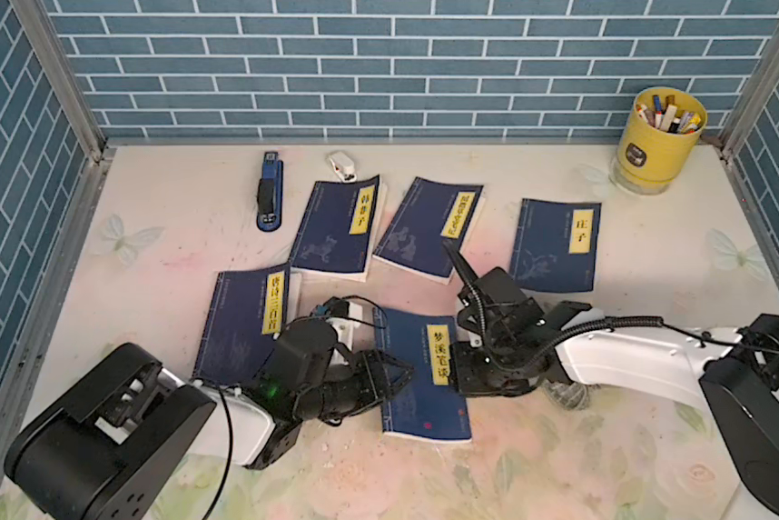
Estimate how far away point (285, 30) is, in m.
1.08
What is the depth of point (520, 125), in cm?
125.1
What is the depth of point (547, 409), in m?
0.91
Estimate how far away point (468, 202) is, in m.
1.11
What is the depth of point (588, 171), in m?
1.20
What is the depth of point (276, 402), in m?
0.74
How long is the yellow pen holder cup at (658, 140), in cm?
19.1
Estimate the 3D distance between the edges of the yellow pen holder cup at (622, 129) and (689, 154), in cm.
12.2
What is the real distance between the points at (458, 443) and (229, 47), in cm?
71.3
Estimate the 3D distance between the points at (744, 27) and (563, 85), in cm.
29.5
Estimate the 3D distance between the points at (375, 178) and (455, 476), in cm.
48.3
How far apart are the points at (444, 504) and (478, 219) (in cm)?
45.1
